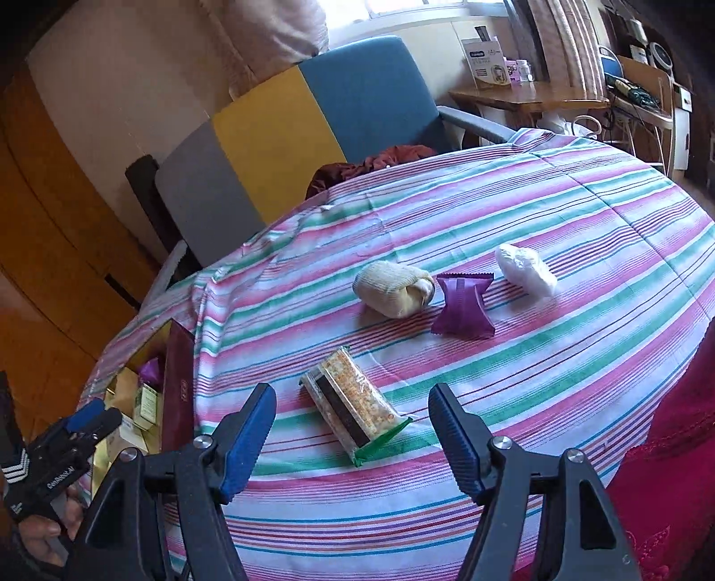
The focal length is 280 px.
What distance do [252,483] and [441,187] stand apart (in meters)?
0.47

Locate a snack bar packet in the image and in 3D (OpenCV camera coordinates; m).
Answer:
[353, 410], at (0.001, 0.078, 0.208)

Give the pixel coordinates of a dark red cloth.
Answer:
[370, 162]

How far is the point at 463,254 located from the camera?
0.29m

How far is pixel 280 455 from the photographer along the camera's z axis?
0.22m

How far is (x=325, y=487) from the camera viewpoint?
18.7cm

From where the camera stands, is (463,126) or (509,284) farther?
(463,126)

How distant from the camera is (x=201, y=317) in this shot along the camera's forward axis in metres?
0.42

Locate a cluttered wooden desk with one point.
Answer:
[527,96]

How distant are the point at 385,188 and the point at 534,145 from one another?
0.34 meters

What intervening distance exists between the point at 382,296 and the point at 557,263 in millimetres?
193

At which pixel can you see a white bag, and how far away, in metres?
[527, 270], 0.204 metres

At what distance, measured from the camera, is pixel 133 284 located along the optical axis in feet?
3.62

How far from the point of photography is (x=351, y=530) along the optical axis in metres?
0.16

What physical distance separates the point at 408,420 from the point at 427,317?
0.10 metres

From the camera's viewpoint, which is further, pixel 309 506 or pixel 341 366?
pixel 341 366

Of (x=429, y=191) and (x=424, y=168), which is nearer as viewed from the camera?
(x=429, y=191)

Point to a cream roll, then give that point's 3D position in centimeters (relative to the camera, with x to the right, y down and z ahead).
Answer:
[393,289], at (3.8, -2.0, 24.4)

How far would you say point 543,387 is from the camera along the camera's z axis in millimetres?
169

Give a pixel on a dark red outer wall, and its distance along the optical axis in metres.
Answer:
[179, 402], 0.283 metres

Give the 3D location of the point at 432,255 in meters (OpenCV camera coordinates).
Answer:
(0.096, -0.067, 0.311)

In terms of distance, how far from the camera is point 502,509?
46mm

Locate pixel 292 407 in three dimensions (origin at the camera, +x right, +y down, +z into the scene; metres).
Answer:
(-0.057, 0.093, 0.253)
